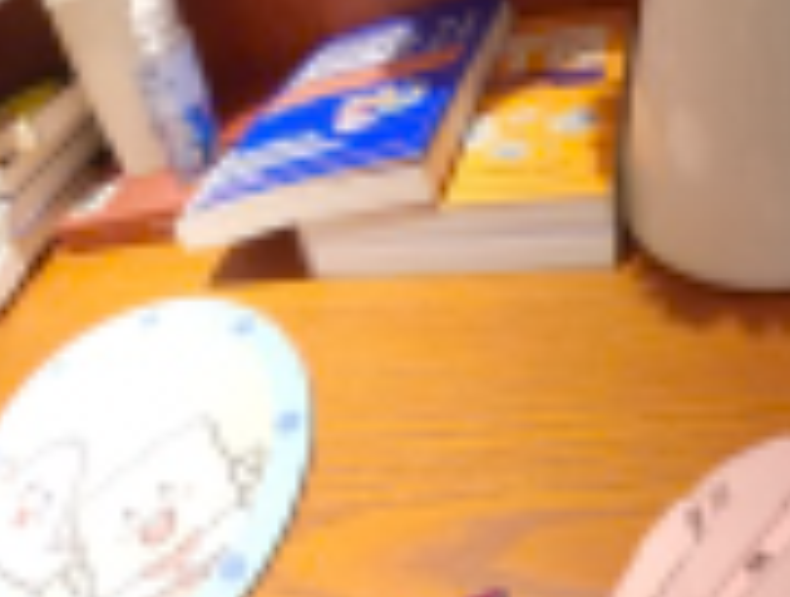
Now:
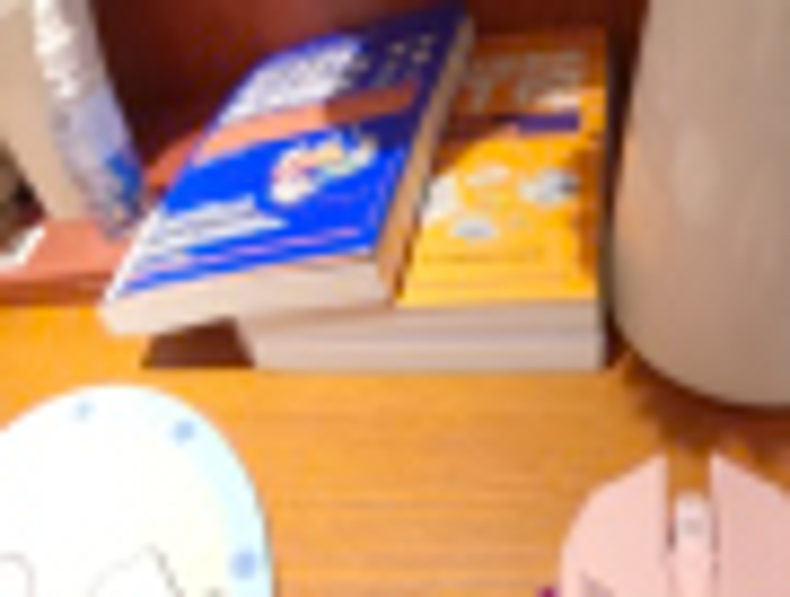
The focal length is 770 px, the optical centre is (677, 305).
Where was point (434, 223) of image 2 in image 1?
[475, 149]
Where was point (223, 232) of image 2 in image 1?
[290, 156]
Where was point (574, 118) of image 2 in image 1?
[599, 72]
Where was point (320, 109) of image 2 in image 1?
[378, 69]
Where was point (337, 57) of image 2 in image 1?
[393, 33]
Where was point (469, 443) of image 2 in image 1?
[497, 324]
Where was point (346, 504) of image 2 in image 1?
[385, 373]
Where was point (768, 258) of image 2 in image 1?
[749, 145]
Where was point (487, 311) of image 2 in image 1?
[516, 211]
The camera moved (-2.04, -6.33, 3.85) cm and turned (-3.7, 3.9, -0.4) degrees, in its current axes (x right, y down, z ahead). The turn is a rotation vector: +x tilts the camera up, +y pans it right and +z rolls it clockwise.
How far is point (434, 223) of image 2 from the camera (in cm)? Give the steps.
Match in image 1: (475, 149)
Lens distortion: too large to triangulate
Depth: about 29.8 cm
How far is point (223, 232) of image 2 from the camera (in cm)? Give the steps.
Match in image 1: (290, 156)
Lens distortion: too large to triangulate
Depth: about 27.4 cm
